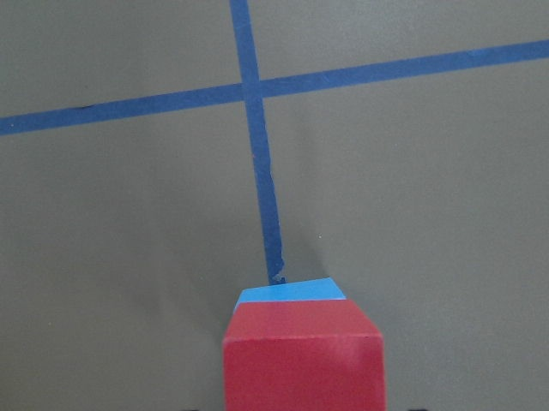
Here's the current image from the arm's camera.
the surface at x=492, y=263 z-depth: 9 inches
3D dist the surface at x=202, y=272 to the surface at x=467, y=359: 6 inches
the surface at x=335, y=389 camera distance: 5 inches
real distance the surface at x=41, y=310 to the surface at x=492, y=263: 10 inches
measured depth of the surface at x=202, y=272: 9 inches
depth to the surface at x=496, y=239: 9 inches
